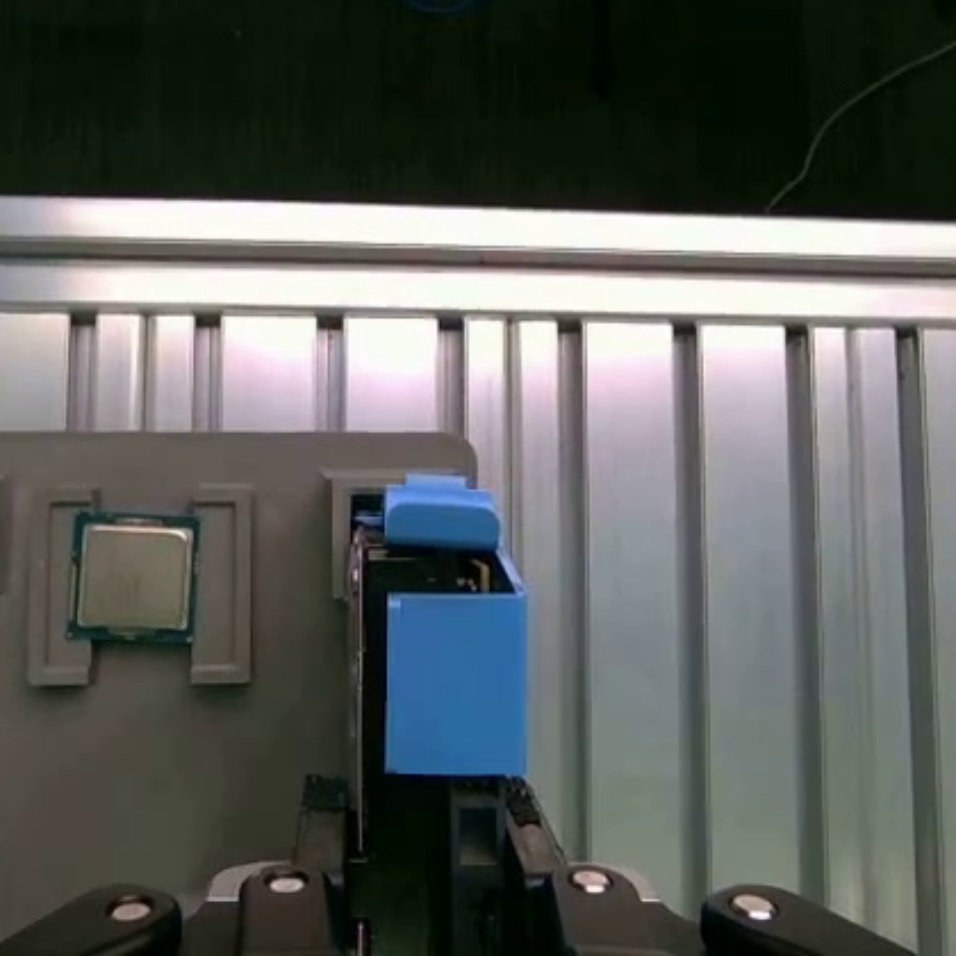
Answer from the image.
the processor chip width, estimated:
0.035 metres.
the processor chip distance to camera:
0.263 metres.
